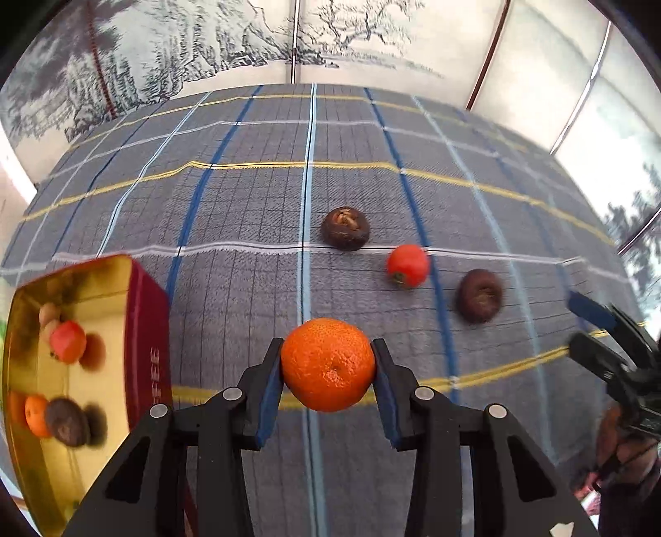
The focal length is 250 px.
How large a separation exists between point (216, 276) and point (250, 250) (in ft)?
0.11

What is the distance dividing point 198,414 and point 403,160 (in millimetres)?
306

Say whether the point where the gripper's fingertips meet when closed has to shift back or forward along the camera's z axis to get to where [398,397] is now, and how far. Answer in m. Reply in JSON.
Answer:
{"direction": "back", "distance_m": 0.054}

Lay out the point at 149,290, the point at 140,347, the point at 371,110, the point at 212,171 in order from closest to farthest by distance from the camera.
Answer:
the point at 140,347
the point at 149,290
the point at 212,171
the point at 371,110

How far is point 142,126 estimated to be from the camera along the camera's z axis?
0.954ft

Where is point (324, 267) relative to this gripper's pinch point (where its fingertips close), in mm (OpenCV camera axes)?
(-3, -45, 55)

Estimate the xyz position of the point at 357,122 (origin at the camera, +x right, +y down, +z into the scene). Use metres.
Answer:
(0.040, -0.222, 0.307)

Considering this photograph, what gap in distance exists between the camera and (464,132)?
359mm

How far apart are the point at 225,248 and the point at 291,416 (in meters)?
0.13

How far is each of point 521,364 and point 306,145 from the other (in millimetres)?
312

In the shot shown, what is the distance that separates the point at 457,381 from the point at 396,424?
114mm

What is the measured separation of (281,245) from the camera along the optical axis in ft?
0.63

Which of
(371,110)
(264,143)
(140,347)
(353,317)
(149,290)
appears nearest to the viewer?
(140,347)

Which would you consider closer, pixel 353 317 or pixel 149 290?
pixel 149 290

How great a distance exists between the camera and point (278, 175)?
0.762 feet

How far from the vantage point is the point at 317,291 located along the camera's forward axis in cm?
17.6

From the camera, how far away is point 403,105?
376 millimetres

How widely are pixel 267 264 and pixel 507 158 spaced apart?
462 millimetres

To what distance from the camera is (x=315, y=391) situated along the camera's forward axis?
92 millimetres

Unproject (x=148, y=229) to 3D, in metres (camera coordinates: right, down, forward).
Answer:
(-0.165, -0.047, 0.187)

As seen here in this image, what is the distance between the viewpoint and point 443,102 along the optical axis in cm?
51.9

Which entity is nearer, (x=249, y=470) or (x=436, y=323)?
(x=249, y=470)

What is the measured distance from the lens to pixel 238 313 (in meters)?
0.16

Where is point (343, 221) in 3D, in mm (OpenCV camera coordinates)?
(11, -43, 182)

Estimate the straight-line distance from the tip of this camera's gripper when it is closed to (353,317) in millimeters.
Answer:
43

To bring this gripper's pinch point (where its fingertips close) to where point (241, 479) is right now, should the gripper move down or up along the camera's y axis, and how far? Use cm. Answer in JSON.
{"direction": "down", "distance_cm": 1.8}

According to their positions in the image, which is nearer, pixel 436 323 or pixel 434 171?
pixel 436 323
